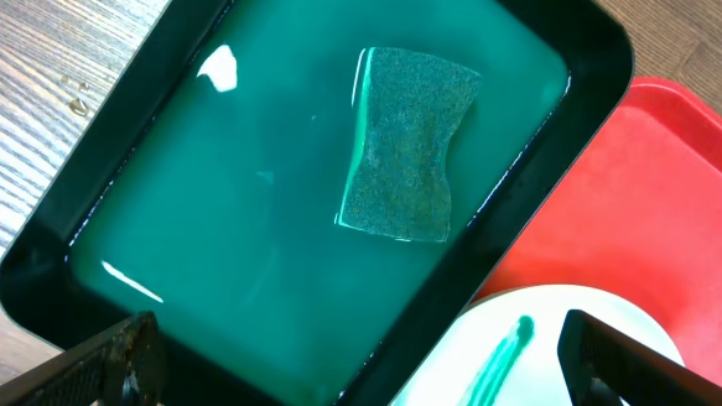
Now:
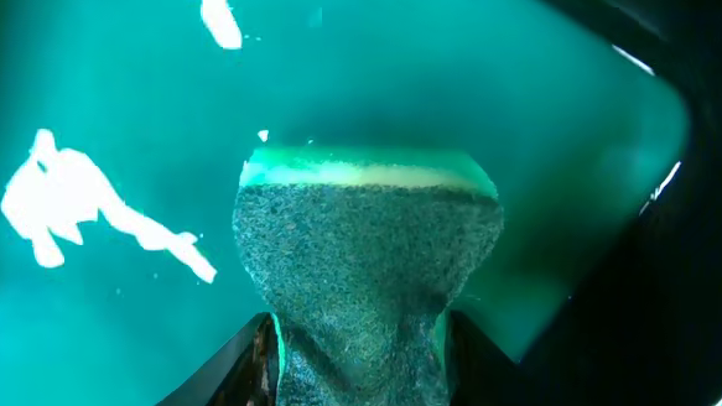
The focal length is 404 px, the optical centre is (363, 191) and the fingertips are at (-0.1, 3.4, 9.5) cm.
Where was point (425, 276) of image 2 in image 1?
[444, 105]
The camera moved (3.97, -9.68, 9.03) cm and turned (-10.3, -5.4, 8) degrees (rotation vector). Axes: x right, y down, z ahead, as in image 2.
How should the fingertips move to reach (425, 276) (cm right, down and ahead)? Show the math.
Same point in image 1: (444, 105)
Lens distortion: small
Without the rotation = (444, 105) rotated by (10.3, 5.4, -8) degrees = (471, 8)
Disparity in y = 8 − 276 = -268 px
Pixels from centre = 8 − 191 = -183 px
Depth = (focal length × move down − pixels from centre × move ahead) ÷ disparity = (404 × (-9.68) − (-183) × 9.03) ÷ (-268) = (-3910.72 − (-1652.49)) ÷ (-268) = -2258.23 ÷ (-268) = 8.4 cm
Right of the camera = (x − centre x) × depth ÷ focal length = (425 − 363) × 8.4 ÷ 404 = 1.3 cm
Down from the camera = (y − centre y) × depth ÷ focal length = (276 − 191) × 8.4 ÷ 404 = 1.8 cm
From the fingertips = (right, down, depth) − fingertips = (1.3, 1.8, 8.4) − (-0.1, 3.4, 9.5) = (1.4, -1.6, -1.1) cm
Between the fingers? no
